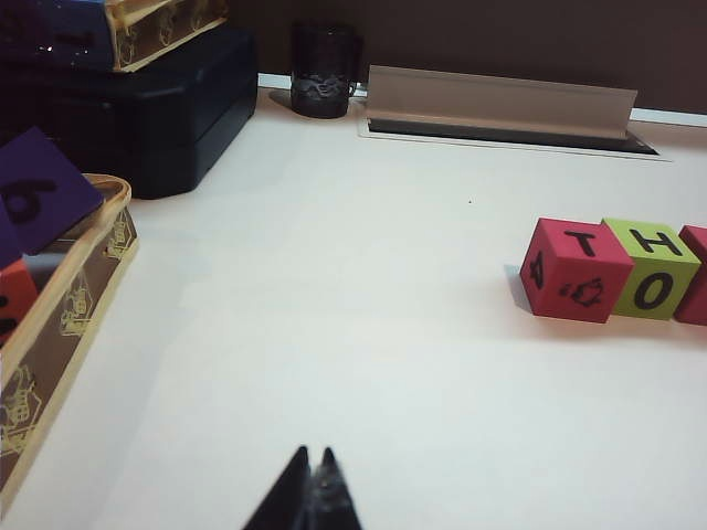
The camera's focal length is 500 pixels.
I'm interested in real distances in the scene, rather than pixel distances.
* **measured distance point [341, 260] to point [358, 61]:** 37.6cm
* **point [387, 349]-point [284, 57] closer to camera:** point [387, 349]
* **depth at point [358, 61]:** 64.9cm
* **farther one between point [536, 267] and point [484, 29]:** point [484, 29]
